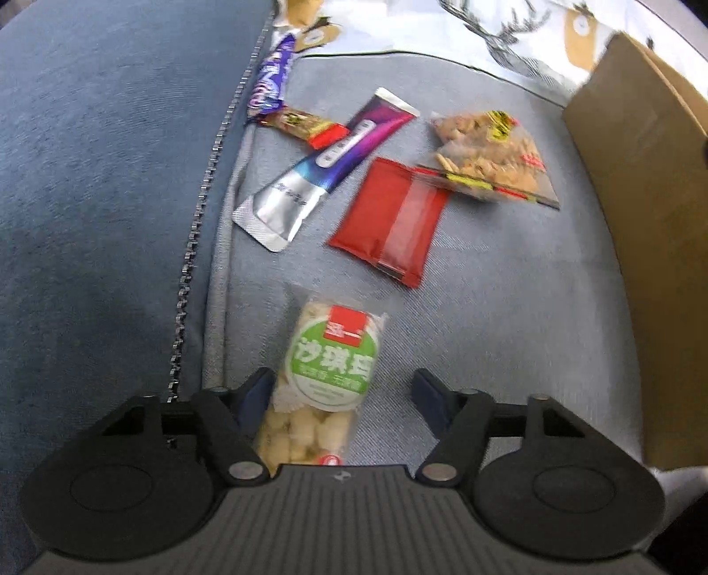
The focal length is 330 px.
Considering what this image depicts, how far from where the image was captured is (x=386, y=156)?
0.691ft

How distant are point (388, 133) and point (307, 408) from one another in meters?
0.190

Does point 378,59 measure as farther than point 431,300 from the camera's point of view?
Yes

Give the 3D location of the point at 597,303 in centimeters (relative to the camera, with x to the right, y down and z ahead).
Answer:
(17.9, 0.5, 18.3)

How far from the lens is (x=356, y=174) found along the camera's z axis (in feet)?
0.672

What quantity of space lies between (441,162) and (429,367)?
12.0 cm

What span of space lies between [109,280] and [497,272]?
195 millimetres

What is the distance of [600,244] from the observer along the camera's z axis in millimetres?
200

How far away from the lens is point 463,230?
19.4 centimetres

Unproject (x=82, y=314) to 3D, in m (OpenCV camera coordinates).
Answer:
(-0.075, 0.005, 0.072)

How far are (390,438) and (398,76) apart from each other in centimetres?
27.5

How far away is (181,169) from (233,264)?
2.66 inches

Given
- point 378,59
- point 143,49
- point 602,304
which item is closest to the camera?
point 143,49

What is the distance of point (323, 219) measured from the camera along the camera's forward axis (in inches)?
7.64

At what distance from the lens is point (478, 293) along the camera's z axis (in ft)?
0.592

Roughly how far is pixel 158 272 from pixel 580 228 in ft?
0.895

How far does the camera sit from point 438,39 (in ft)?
0.915

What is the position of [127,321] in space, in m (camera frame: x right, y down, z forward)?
(-0.074, 0.009, 0.094)

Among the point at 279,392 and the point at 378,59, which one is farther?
the point at 378,59

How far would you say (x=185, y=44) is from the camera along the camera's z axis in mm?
109

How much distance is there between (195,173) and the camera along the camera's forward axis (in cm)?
14.6

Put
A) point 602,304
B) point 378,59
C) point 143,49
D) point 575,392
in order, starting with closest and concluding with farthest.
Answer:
point 143,49 < point 575,392 < point 602,304 < point 378,59
